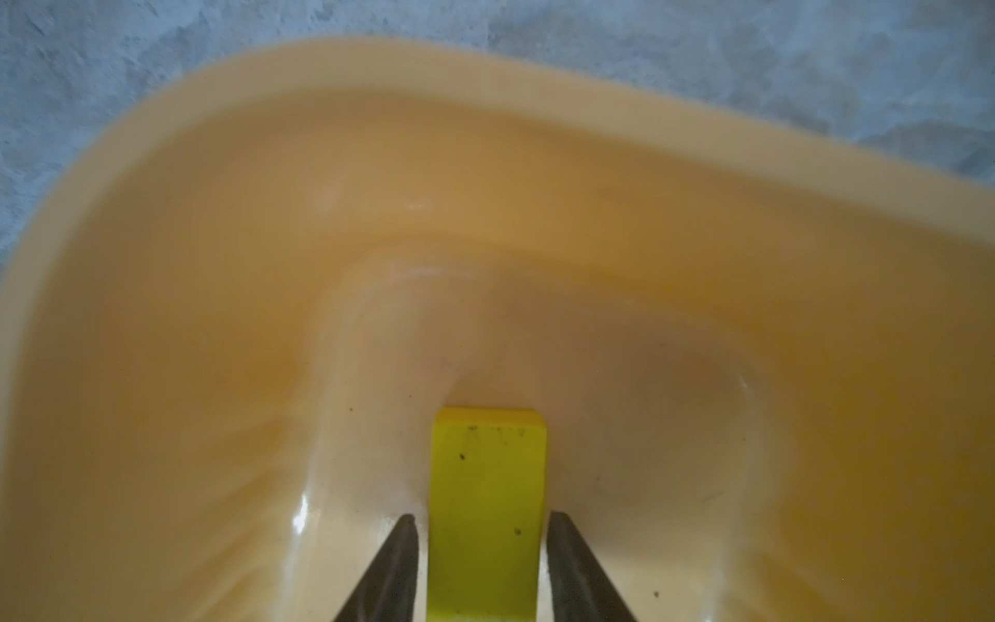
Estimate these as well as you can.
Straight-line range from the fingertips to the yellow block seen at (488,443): 2 cm.
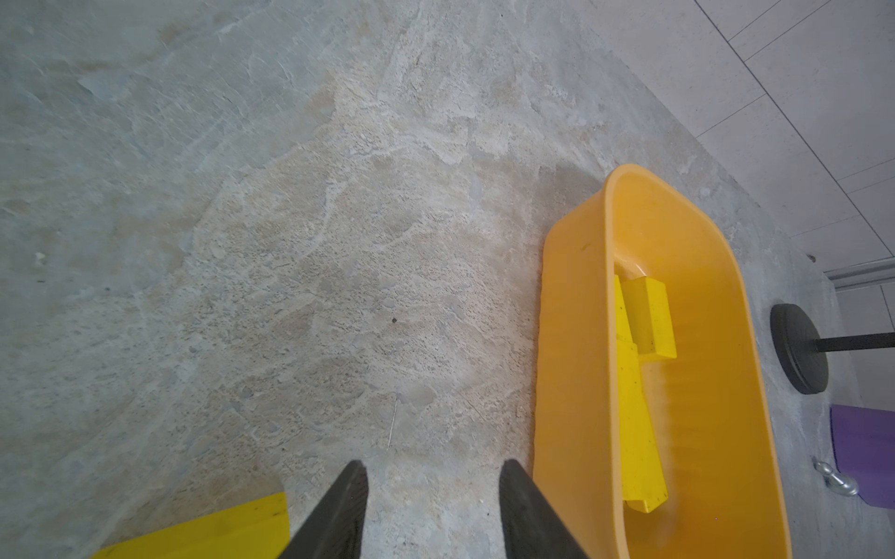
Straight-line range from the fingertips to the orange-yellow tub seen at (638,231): 25 cm.
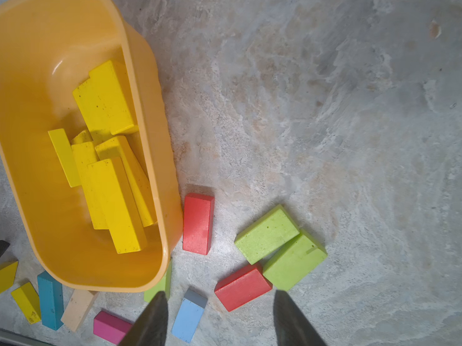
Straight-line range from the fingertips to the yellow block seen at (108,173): 16 cm.
